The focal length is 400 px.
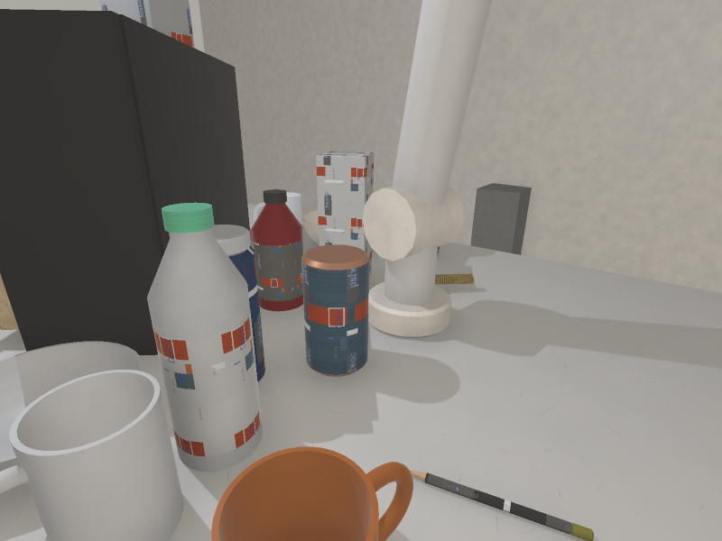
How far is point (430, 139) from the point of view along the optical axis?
1.313 feet

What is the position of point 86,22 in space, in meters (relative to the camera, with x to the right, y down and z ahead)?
(-0.224, -0.202, 0.323)

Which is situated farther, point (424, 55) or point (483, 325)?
point (483, 325)

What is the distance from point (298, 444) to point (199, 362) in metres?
0.113

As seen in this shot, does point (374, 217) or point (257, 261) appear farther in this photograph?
point (257, 261)

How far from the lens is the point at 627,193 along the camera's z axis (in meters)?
2.093

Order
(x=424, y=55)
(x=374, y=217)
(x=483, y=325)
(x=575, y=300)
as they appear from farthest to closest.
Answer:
1. (x=575, y=300)
2. (x=483, y=325)
3. (x=374, y=217)
4. (x=424, y=55)

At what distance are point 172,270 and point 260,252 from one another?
0.870ft

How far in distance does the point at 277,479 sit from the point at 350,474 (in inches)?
1.63

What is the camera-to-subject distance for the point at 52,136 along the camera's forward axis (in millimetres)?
353

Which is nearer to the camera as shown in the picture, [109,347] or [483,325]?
[109,347]

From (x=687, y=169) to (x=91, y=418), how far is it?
8.086 feet

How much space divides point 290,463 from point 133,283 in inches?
11.29

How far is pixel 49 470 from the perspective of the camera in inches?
7.55

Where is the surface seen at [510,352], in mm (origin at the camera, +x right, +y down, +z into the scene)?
(169, 92, 447)

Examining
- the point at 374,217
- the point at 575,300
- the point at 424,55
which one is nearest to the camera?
the point at 424,55

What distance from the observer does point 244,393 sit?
0.287 m

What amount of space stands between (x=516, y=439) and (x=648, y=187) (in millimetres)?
2238

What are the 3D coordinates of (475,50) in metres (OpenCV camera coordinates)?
(0.107, -0.207, 0.371)

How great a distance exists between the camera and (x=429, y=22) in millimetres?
363

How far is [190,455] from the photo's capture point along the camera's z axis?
0.947ft

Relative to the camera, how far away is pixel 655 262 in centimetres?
208.3

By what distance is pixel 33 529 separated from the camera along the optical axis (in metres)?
0.250
